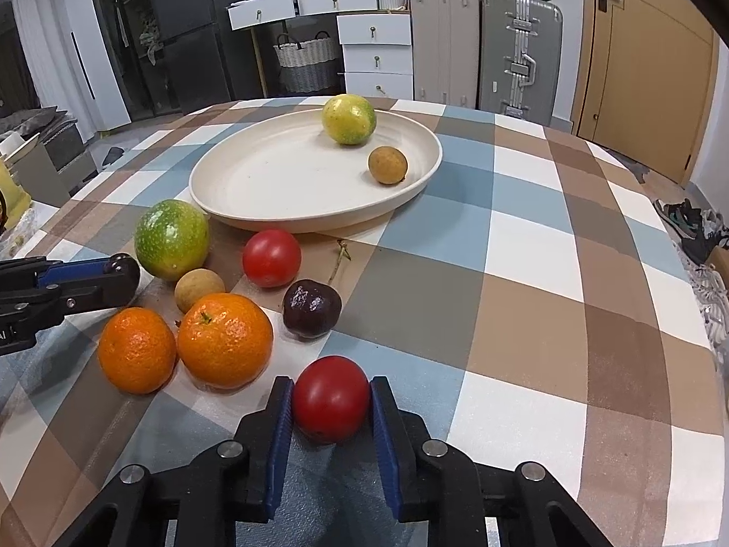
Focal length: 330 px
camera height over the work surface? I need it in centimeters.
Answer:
13 centimetres.
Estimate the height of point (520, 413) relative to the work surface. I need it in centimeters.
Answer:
0 centimetres.
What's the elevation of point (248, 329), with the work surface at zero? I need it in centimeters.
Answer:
3 centimetres.
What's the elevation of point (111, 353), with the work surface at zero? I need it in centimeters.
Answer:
3 centimetres.
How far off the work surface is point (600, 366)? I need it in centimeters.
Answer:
0 centimetres.
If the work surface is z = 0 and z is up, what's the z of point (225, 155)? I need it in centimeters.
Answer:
2 centimetres.
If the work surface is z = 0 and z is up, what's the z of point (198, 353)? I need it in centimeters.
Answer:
3 centimetres.
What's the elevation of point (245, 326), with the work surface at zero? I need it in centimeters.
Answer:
3 centimetres.
